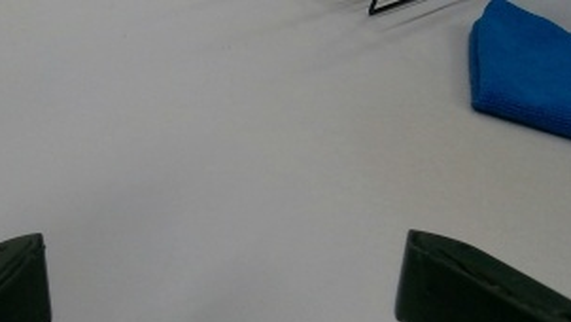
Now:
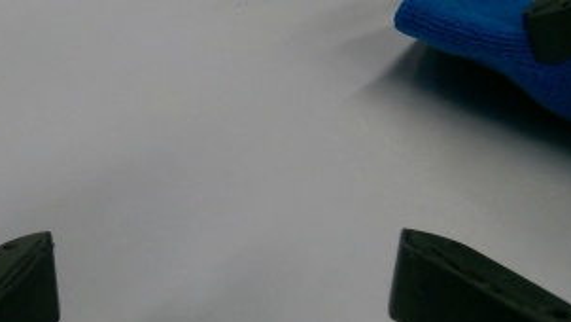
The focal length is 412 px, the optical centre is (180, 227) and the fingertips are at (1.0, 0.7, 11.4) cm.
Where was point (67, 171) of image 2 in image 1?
[64, 193]
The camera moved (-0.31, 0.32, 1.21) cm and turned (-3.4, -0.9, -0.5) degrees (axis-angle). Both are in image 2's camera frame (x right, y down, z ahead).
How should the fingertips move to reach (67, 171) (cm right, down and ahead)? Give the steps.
Same point in image 1: (64, 193)
Lens distortion: small
Corrected for the turn = (64, 193) rotated by (3.4, 0.9, 0.5) degrees = (71, 167)
Disparity in x = 71 - 67 = 4 px, too small to triangulate
Depth ≈ 18.3 cm
Right of the camera = (x - centre x) * depth / focal length = (67 - 180) * 18.3 / 412 = -5.0 cm
Down from the camera = (y - centre y) * depth / focal length = (171 - 227) * 18.3 / 412 = -2.5 cm
From the fingertips = (right, down, depth) - fingertips = (-5.0, -2.5, 18.3) - (1.0, 0.7, 11.4) = (-6.0, -3.2, 6.9) cm
Between the fingers? no
